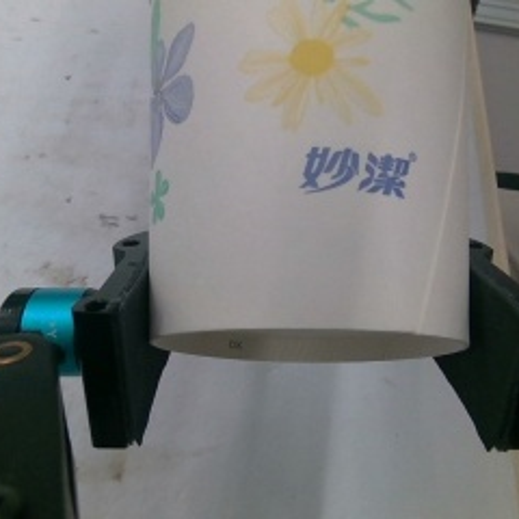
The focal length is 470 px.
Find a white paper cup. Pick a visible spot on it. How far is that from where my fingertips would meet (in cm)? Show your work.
Where the fingertips would meet: pixel (297, 286), depth ≈ 11.2 cm
White paper cup: pixel (310, 221), depth ≈ 6.0 cm
Forward = object depth - fingertip depth = 6.0 - 11.2 = -5.2 cm
Right of the fingertips ≈ -0.3 cm
Down from the fingertips ≈ -1.1 cm
Distance = √(forward² + right² + down²) = √((-5.2)² + (-0.3)² + (-1.1)²) = 5.3 cm
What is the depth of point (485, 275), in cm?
7.7
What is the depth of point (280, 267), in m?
0.06
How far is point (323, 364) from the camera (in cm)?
17.6
